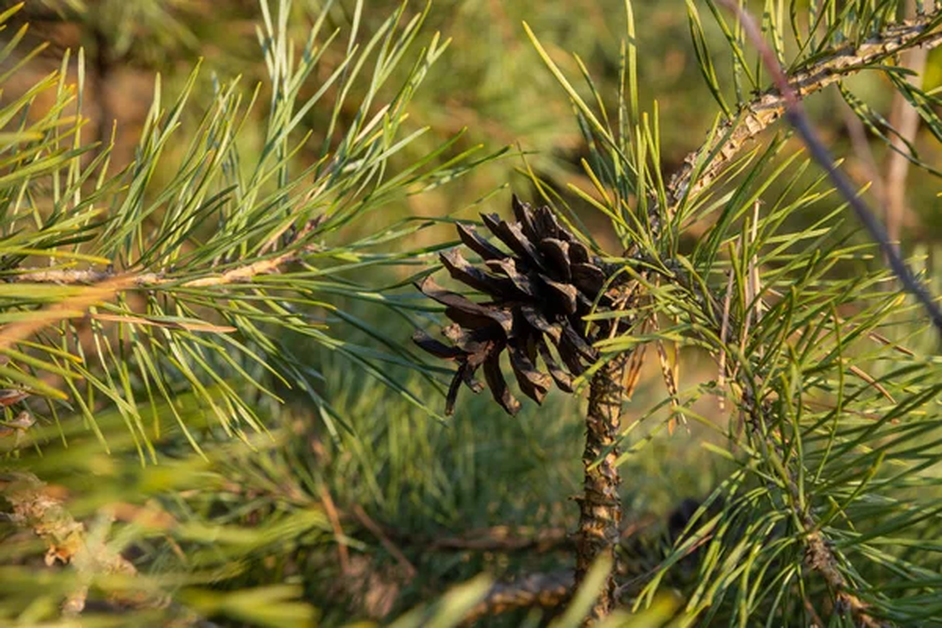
Operator: Depth to the point at (699, 306), please.
Robot: ~29.8 cm
Operator: From this vantage point, how far off is the brown branch at pixel (600, 484)?
Robot: ~30.1 cm
Operator: the pine cone further than 20 cm from cam
Return a boolean.
Robot: true
Operator: Estimate the distance from the camera to the point at (569, 261).
Robot: ~29.9 cm
Operator: Can you tell how far the point at (495, 294) is from the camera?
Robot: ~30.6 cm
